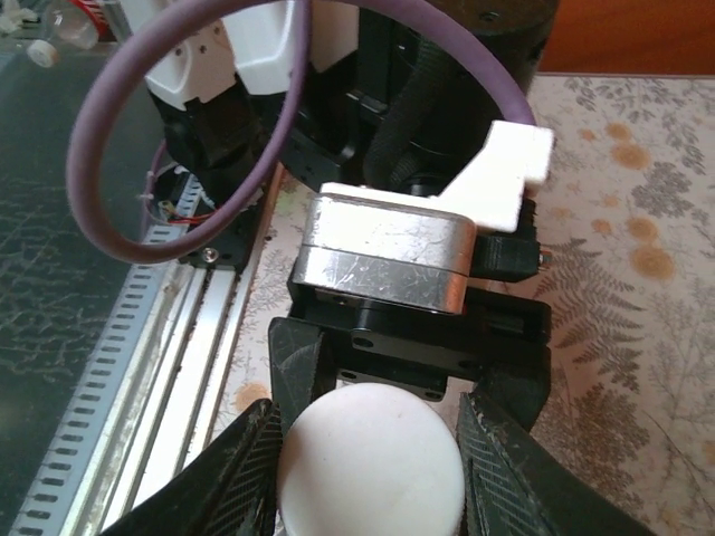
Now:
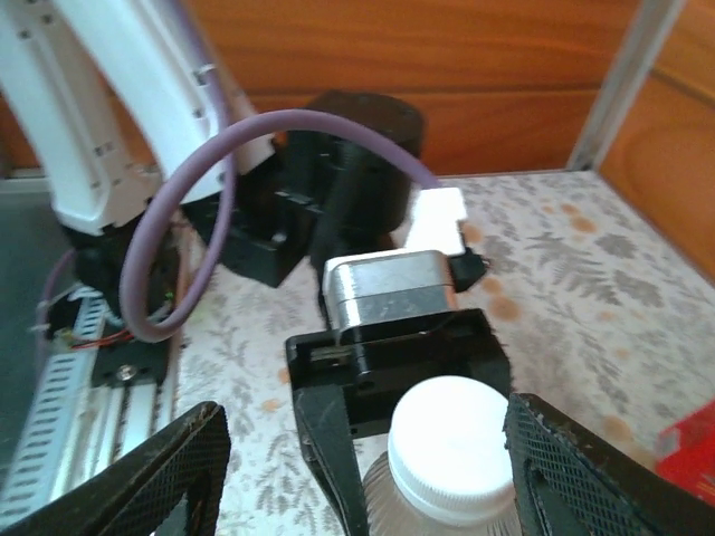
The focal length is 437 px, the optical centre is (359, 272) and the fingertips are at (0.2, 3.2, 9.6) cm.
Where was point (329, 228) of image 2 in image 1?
[386, 144]
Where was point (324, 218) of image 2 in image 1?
[381, 130]
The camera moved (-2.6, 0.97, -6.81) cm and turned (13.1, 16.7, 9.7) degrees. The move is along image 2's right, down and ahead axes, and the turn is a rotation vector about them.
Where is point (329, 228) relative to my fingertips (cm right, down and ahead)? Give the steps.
Match in image 1: (386, 144)
Lens distortion: small
Corrected for the turn = (386, 144) rotated by (-13.1, -16.7, -9.7) degrees = (245, 254)
Parallax in x = 245 − 329 = -84 px
Pixels from centre = 245 − 359 = -114 px
Depth = (focal length × move right − pixels from centre × move ahead) ÷ parallax = (437 × (-2.6) − (-114) × (-6.81)) ÷ (-84) = (-1136.2 − 776.34) ÷ (-84) = -1912.54 ÷ (-84) = 22.8 cm
Right of the camera = (x − centre x) × depth ÷ focal length = (329 − 359) × 22.8 ÷ 437 = -1.6 cm
Down from the camera = (y − centre y) × depth ÷ focal length = (228 − 272) × 22.8 ÷ 437 = -2.3 cm
Offset = (right, down, depth) − fingertips = (-1.6, -2.3, 22.8) − (0.2, 3.2, 9.6) = (-1.8, -5.5, 13.2) cm
Would the fingertips close on that exact spot? no
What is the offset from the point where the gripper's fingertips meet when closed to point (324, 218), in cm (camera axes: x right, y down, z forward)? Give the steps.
Match in image 1: (381, 130)
Lens distortion: small
Corrected for the turn = (381, 130) rotated by (-13.1, -16.7, -9.7) degrees = (238, 241)
Parallax in x = 238 − 324 = -86 px
Pixels from centre = 238 − 359 = -121 px
Depth = (focal length × move right − pixels from centre × move ahead) ÷ parallax = (437 × (-2.6) − (-121) × (-6.81)) ÷ (-86) = (-1136.2 − 824.01) ÷ (-86) = -1960.21 ÷ (-86) = 22.8 cm
Right of the camera = (x − centre x) × depth ÷ focal length = (324 − 359) × 22.8 ÷ 437 = -1.8 cm
Down from the camera = (y − centre y) × depth ÷ focal length = (218 − 272) × 22.8 ÷ 437 = -2.8 cm
Offset = (right, down, depth) − fingertips = (-1.8, -2.8, 22.8) − (0.2, 3.2, 9.6) = (-2.0, -6.0, 13.2) cm
Would the fingertips close on that exact spot? no
